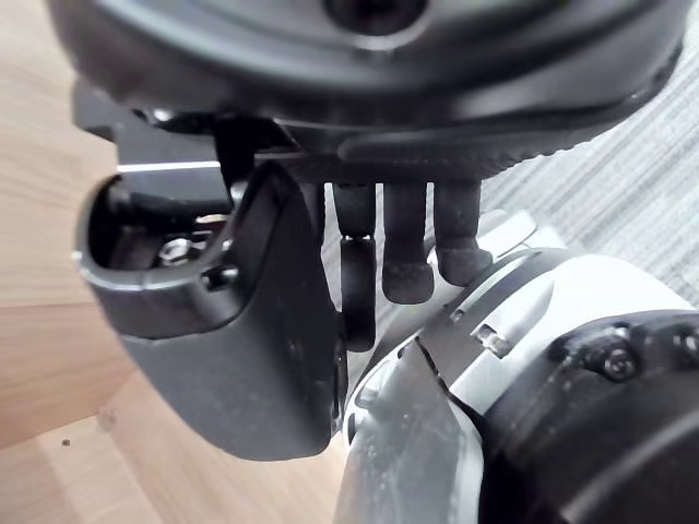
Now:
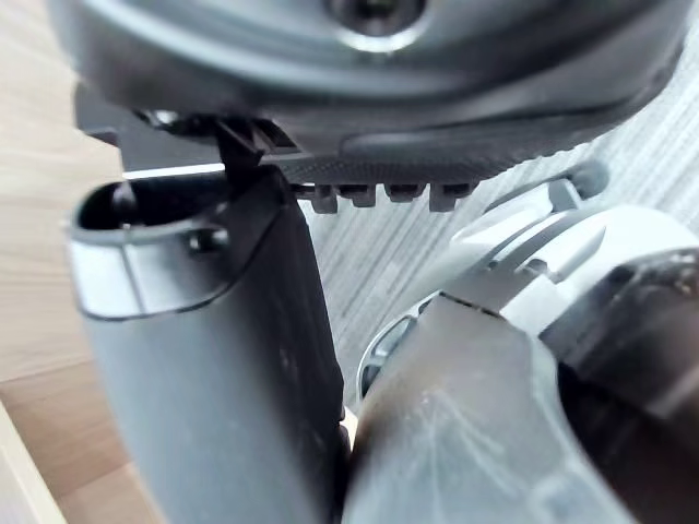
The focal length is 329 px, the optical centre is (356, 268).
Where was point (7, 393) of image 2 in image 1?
out of view
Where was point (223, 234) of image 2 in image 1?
moved
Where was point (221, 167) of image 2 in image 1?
moved
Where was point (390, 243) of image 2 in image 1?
hidden
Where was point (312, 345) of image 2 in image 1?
on the gripper
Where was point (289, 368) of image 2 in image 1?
on the gripper
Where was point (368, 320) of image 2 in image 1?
hidden
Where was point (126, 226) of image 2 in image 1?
moved
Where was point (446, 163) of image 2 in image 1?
on the gripper
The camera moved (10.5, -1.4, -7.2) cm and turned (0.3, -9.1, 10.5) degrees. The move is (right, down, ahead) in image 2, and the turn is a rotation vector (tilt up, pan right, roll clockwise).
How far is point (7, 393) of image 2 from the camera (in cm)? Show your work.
In image 1: out of view, so can't triangulate
Depth by eye: about 40.7 cm
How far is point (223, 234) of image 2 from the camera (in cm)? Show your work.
In image 1: it moved, so can't triangulate
Depth by eye: about 4.6 cm
